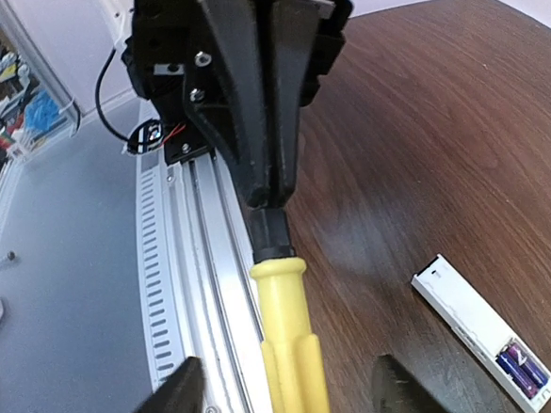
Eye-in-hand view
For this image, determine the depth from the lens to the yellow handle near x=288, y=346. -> around 8.9 centimetres
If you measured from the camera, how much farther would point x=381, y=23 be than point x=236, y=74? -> around 41.5 centimetres
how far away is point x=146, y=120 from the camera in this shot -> around 48.2 centimetres
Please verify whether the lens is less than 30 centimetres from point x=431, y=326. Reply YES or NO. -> YES
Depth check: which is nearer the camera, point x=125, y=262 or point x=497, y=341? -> point x=497, y=341
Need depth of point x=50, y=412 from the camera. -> around 23.8 centimetres
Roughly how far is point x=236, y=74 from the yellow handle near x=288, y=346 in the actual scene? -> around 8.7 centimetres
